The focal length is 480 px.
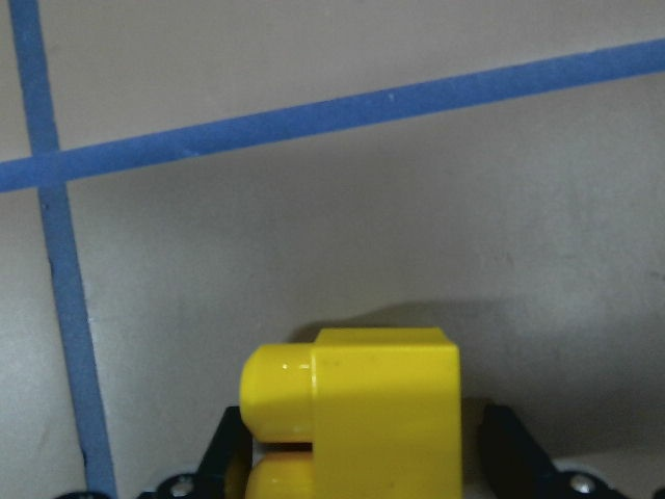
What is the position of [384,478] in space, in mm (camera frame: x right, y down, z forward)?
(12, 57, 119)

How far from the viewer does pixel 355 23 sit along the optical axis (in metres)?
0.15

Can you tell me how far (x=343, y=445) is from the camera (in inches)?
4.71

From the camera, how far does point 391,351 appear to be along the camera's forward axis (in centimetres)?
11.9

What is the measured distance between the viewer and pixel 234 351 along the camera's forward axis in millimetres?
154

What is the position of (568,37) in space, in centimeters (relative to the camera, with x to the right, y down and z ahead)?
(7.2, -6.5, 14.9)

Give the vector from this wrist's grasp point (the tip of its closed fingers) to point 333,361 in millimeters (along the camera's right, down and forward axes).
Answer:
(-13, -30, -41)

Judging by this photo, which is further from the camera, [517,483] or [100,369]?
[100,369]

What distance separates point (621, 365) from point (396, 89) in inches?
4.33

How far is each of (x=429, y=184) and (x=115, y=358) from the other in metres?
0.12

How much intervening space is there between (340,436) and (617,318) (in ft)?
0.30

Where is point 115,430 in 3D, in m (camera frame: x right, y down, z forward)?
(-0.072, 0.059, 0.156)

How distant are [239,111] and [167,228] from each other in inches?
1.74

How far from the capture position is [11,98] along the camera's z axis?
159 millimetres

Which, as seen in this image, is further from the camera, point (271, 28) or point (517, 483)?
point (271, 28)

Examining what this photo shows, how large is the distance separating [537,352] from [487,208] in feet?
0.15

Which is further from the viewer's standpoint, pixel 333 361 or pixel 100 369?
pixel 100 369

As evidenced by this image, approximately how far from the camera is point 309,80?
0.502 ft

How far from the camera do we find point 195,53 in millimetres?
156

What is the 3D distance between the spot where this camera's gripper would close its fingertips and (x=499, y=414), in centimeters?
4.1

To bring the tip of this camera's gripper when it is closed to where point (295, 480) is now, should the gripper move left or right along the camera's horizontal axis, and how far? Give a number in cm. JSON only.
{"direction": "left", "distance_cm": 2.3}

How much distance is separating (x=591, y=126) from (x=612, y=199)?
23 mm

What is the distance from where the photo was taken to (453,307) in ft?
0.49

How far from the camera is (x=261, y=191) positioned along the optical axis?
15.4 cm
